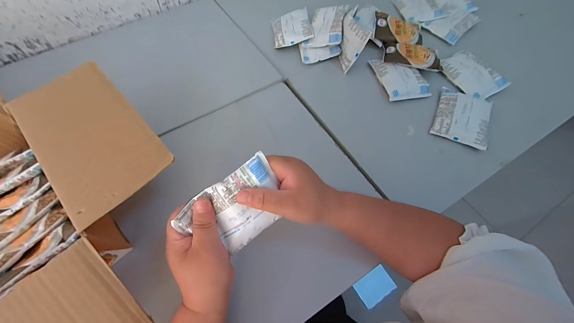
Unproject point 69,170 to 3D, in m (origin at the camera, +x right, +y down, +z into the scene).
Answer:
(-0.282, 0.012, 0.318)

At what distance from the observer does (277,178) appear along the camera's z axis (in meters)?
0.296

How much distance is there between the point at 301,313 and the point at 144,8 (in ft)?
2.642

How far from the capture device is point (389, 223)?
12.32 inches

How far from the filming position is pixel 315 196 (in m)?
0.284

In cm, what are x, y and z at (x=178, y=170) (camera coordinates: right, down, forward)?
(-19.6, 1.6, 44.2)

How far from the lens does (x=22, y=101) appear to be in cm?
37.1

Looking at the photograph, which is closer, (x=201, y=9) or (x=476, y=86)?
(x=476, y=86)

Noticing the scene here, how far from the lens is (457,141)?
1.547 ft

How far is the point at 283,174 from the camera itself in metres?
0.288

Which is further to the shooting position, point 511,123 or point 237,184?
point 511,123

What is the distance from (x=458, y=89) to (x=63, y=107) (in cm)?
72.6

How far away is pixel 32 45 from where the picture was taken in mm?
588

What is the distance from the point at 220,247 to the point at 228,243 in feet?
0.049

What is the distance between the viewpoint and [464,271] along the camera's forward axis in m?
0.274

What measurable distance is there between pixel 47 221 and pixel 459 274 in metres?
0.521

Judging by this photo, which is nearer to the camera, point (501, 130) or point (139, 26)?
point (139, 26)

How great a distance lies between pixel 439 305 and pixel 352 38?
49.5 cm

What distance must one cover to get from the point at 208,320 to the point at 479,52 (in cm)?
138.2

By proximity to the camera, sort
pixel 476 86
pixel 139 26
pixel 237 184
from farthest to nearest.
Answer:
pixel 139 26
pixel 476 86
pixel 237 184

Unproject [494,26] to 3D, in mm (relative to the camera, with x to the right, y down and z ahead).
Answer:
(822, -537, 974)

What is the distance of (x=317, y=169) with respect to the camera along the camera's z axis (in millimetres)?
465

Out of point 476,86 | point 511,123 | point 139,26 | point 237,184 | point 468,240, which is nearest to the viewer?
point 237,184
